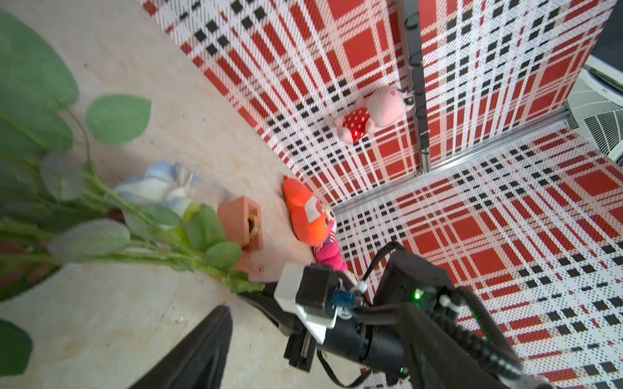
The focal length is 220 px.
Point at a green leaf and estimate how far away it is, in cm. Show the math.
Location: (117, 115)
Endpoints: (118, 94), (118, 144)
Span in the image = 144 - 94 = 50 px
Physical span ≈ 3.4 cm
Distance from the camera = focal length · physical span / span in the image = 220 · 3.4 / 50 = 15.0 cm
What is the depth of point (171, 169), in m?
0.199
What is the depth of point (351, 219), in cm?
99.4
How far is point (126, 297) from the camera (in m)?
0.211
